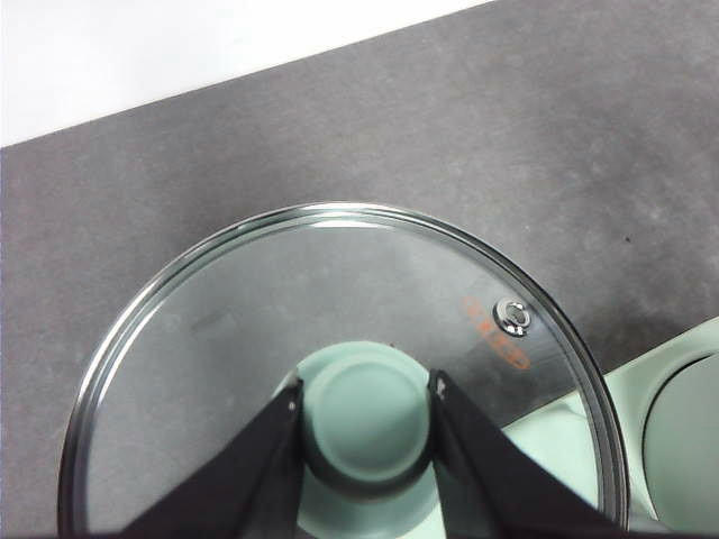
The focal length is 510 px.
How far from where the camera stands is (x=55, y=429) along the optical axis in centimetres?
34.2

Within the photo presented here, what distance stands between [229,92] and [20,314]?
251 millimetres

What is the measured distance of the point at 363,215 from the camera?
0.581 feet

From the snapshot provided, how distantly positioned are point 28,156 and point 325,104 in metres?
0.253

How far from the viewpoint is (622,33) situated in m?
0.536

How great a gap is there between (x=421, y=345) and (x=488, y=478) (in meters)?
0.296

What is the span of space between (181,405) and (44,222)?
0.617ft

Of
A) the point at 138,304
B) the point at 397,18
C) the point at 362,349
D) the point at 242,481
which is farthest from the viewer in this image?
the point at 397,18

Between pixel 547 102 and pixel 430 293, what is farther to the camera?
pixel 547 102

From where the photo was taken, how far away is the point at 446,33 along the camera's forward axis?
520mm

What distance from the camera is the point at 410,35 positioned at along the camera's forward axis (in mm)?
515

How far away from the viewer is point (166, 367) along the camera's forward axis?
357 mm

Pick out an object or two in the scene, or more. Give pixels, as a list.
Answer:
- glass lid (226, 338)

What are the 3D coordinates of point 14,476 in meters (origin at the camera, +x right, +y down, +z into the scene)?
(-0.228, 0.133, 0.328)

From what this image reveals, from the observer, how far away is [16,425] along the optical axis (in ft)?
1.117

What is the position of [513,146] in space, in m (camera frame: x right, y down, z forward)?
(0.133, -0.112, 0.465)

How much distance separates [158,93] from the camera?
454mm

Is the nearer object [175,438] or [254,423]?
[254,423]
